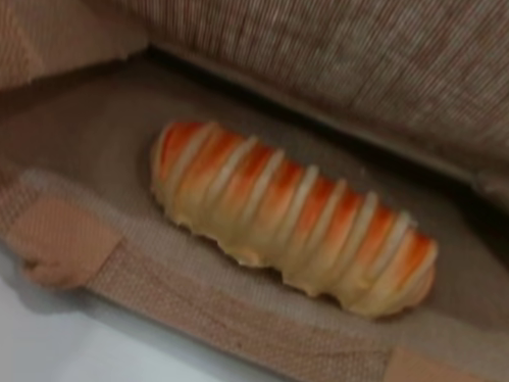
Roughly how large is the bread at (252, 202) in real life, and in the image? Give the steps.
Physical size ≈ 13.9 cm
Endpoints: (151, 154), (430, 286)
Size in pixels = √((430 − 151)² + (286 − 154)²) = 309 px
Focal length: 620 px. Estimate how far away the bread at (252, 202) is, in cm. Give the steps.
Depth = focal length × physical size / size in pixels = 620 × 13.9 / 309 = 27.9 cm
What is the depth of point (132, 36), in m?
0.34
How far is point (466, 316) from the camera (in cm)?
29.3
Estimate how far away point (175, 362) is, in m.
0.25
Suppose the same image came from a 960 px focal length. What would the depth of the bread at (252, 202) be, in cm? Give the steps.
Depth = focal length × physical size / size in pixels = 960 × 13.9 / 309 = 43.2 cm
